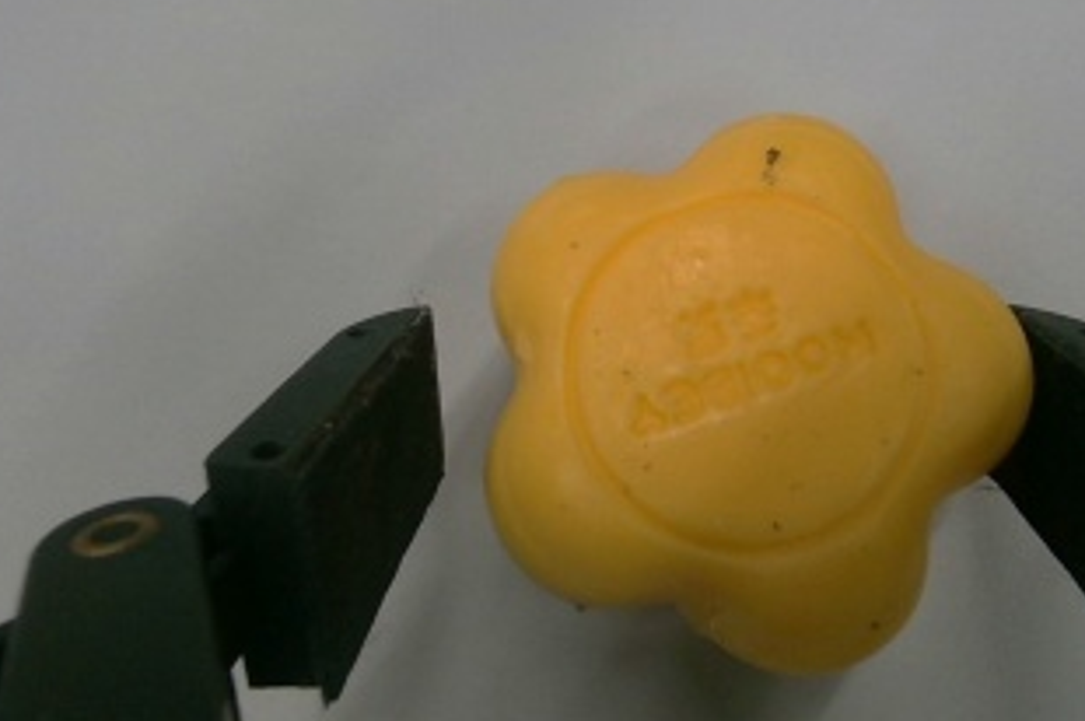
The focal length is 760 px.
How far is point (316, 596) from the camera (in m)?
0.067
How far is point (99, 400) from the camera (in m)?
0.121
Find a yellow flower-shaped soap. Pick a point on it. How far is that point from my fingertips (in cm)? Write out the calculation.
Where the fingertips would meet: pixel (698, 358), depth ≈ 11.4 cm
Yellow flower-shaped soap: pixel (775, 369), depth ≈ 8.1 cm
Ahead = object depth - fingertip depth = 8.1 - 11.4 = -3.3 cm
Right of the fingertips ≈ 0.5 cm
Down from the fingertips ≈ -0.1 cm
Distance = sqrt(ahead^2 + right^2 + down^2) = sqrt((-3.3)^2 + 0.5^2 + (-0.1)^2) = 3.3 cm
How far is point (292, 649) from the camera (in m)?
0.067
